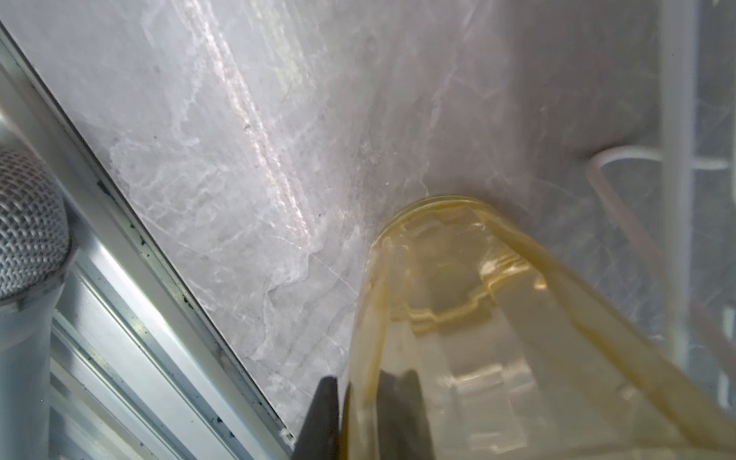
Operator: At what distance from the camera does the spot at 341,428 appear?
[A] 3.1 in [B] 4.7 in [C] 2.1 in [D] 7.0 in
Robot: [A]
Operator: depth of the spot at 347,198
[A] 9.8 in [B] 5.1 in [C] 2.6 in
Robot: [B]
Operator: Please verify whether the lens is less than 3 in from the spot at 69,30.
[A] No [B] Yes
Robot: [A]
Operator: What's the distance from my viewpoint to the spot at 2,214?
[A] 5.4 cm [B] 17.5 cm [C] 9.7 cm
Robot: [C]
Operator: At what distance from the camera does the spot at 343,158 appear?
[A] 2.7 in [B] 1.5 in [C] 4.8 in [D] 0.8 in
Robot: [C]
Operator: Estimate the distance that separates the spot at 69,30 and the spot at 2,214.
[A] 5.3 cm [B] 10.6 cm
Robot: [A]
